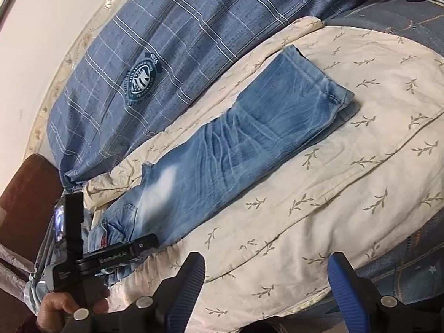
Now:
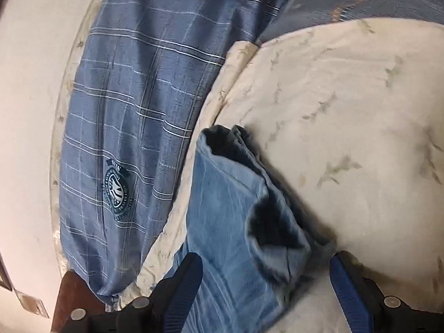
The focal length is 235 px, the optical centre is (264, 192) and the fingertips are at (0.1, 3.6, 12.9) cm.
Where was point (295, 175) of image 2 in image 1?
[342, 82]
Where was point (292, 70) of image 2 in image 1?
[349, 44]
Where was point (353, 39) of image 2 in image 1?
[392, 42]
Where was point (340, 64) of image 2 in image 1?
[381, 50]
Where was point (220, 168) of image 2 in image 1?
[298, 64]
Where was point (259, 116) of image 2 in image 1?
[319, 57]
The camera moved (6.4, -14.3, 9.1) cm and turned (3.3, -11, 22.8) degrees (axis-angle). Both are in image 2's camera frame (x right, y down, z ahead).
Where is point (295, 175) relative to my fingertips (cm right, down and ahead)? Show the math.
In image 1: (342, 82)
Lens distortion: too large to triangulate
Depth by eye ≈ 15.0 cm
Right of the camera = (x - centre x) * depth / focal length = (295 - 264) * 15.0 / 235 = 2.0 cm
Down from the camera = (y - centre y) * depth / focal length = (175 - 192) * 15.0 / 235 = -1.1 cm
Offset = (right, down, depth) - fingertips = (2.0, -1.1, 15.0) - (0.1, 3.6, 12.9) = (1.9, -4.7, 2.1) cm
Would the fingertips close on that exact spot? no
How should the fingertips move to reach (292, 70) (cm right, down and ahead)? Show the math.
In image 1: (349, 44)
Lens distortion: too large to triangulate
Depth by eye ≈ 18.9 cm
Right of the camera ≈ 2.5 cm
Down from the camera ≈ -11.0 cm
Offset = (right, down, depth) - fingertips = (2.5, -11.0, 18.9) - (0.1, 3.6, 12.9) = (2.4, -14.6, 6.0) cm
Would the fingertips close on that exact spot? no
